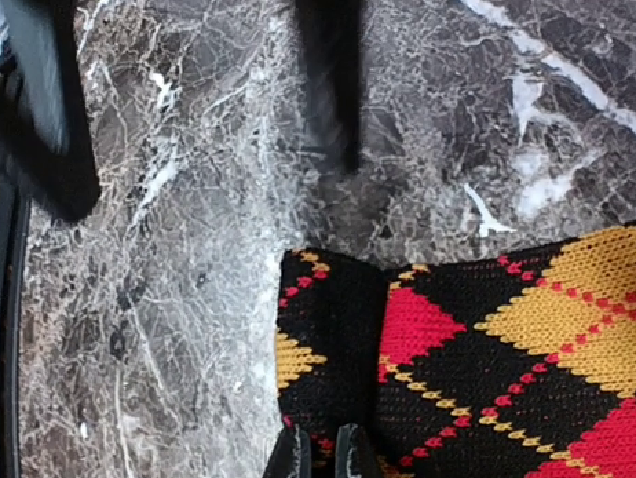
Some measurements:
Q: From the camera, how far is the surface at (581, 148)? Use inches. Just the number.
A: 4.1
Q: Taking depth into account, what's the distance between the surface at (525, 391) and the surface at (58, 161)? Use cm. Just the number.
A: 10.0
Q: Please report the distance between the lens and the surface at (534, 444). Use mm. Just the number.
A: 80
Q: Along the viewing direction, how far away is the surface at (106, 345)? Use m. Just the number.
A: 0.144
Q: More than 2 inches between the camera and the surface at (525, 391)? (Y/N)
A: Y
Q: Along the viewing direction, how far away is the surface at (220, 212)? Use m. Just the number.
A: 0.144
